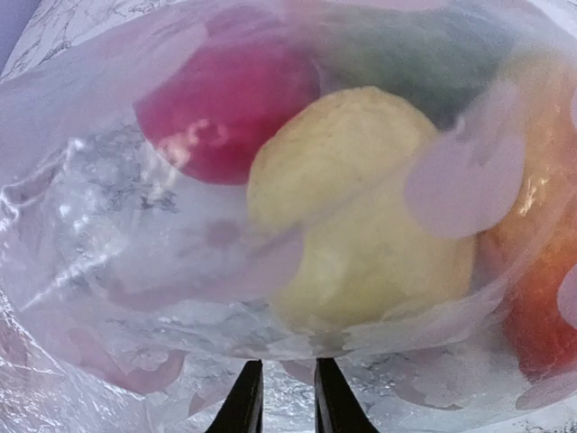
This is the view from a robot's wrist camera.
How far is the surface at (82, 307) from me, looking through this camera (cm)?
14.9

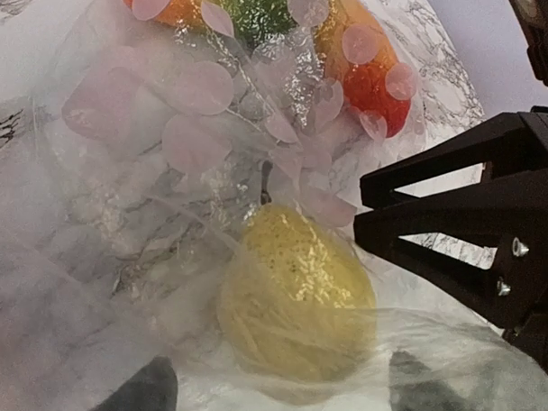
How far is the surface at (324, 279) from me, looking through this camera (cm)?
11.9

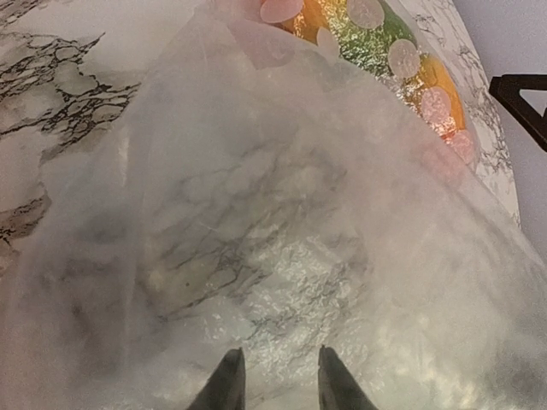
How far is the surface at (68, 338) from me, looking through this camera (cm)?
9.7

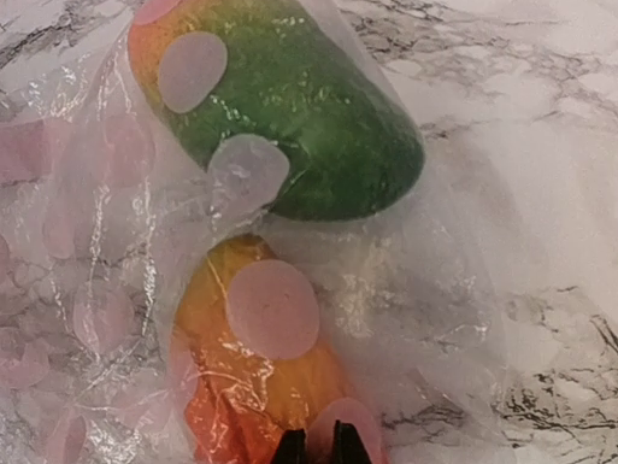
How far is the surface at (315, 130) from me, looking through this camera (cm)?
10.5

